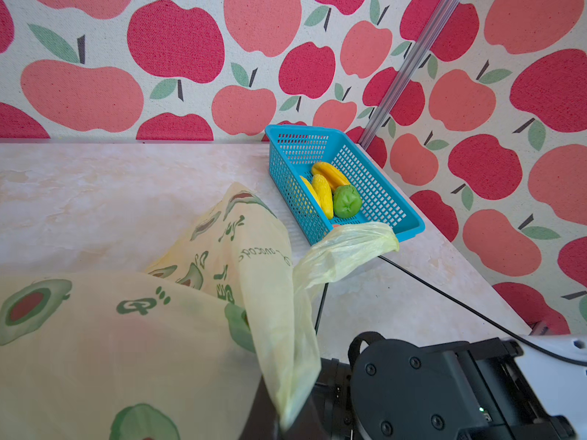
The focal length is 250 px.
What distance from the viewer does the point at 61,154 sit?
1.436ft

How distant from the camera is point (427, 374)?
147mm

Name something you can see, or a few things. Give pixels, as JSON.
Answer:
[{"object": "plastic bag", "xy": [99, 343]}]

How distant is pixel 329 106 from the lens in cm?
79.7

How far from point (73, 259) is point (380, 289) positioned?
1.741ft

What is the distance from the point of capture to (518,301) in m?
0.689

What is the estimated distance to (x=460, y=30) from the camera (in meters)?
0.701

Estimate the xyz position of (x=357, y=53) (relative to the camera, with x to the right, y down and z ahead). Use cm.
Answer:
(18.1, -44.8, 70.7)

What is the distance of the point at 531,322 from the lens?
2.214 feet

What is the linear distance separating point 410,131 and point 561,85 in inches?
13.75

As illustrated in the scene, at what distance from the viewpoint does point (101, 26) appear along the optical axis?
0.403m

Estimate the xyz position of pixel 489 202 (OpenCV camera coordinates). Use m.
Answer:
(0.541, -0.047, 0.704)

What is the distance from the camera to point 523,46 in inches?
23.87

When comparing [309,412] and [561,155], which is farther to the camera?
[561,155]

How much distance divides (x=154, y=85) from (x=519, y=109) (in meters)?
0.861

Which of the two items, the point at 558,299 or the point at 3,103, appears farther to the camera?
the point at 558,299

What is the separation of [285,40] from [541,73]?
59.9cm

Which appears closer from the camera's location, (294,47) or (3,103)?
(3,103)
